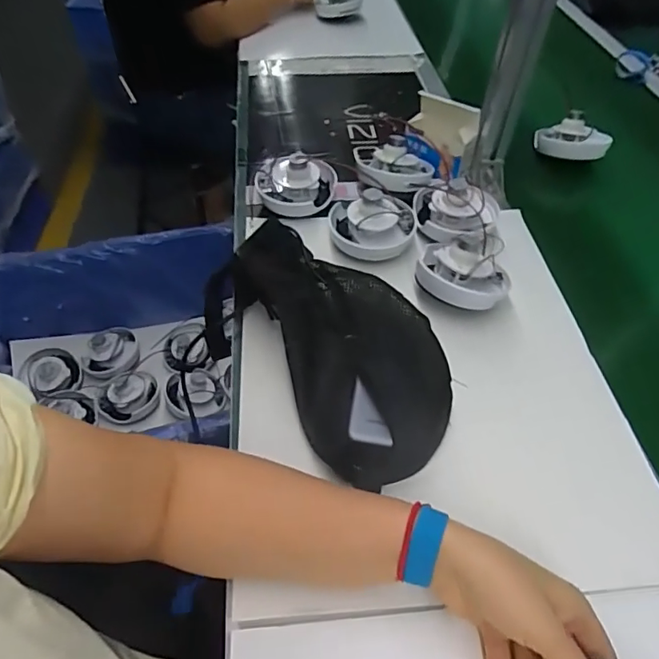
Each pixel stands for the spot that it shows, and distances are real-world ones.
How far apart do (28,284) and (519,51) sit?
0.776m

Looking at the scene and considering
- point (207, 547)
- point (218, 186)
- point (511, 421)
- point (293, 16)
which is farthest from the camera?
point (218, 186)

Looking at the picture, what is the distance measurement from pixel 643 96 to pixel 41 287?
3.600 feet

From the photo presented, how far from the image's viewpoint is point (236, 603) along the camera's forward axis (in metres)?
0.385

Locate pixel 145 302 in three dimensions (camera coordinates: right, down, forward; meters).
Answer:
(-0.336, -0.049, 0.931)

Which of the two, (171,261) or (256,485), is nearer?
(256,485)

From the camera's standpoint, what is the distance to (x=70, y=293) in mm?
852

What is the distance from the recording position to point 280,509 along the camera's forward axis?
0.360m

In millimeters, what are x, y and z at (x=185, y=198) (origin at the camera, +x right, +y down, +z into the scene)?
(-435, -396, 1547)

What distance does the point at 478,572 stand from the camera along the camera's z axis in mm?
324

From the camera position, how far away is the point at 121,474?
0.338m

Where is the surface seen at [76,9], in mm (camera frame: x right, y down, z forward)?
(-735, -928, 1483)

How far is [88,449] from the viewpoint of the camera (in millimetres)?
328

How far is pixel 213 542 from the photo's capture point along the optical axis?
357 millimetres

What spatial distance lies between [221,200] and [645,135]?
1.061m

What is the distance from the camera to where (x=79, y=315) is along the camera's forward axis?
912 mm

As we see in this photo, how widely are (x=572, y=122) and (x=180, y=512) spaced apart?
0.740 meters

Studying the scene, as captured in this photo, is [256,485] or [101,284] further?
[101,284]

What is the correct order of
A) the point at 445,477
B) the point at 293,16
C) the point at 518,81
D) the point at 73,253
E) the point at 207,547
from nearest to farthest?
1. the point at 207,547
2. the point at 445,477
3. the point at 518,81
4. the point at 73,253
5. the point at 293,16

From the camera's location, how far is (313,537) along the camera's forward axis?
354mm

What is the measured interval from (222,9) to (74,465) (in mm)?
956

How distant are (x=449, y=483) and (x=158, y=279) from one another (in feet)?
2.047

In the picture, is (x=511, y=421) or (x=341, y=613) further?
(x=511, y=421)
